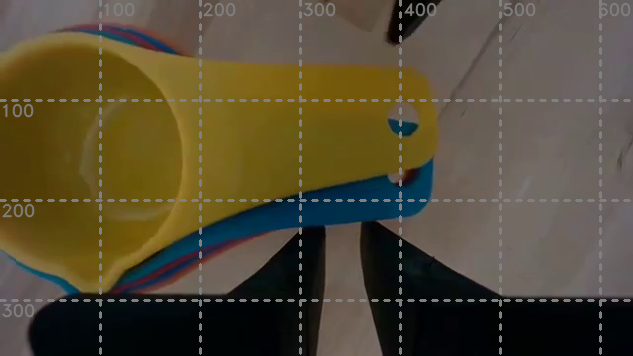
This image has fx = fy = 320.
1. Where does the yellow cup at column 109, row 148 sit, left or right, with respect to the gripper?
The answer is left.
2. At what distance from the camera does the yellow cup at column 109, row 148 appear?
Approximately 11 centimetres.
